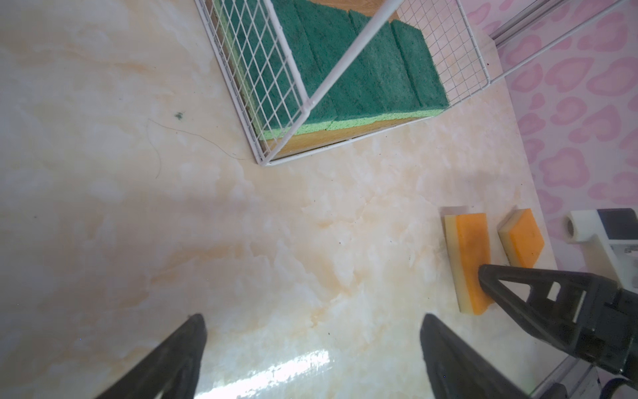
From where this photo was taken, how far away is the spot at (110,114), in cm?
Roughly 14.5 cm.
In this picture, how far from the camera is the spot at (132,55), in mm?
About 159 mm from the camera.
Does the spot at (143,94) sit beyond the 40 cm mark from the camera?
No
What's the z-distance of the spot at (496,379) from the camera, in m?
Roughly 0.060 m.
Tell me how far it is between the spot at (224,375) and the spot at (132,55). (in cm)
Approximately 21.5 cm.
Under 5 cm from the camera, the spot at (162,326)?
No
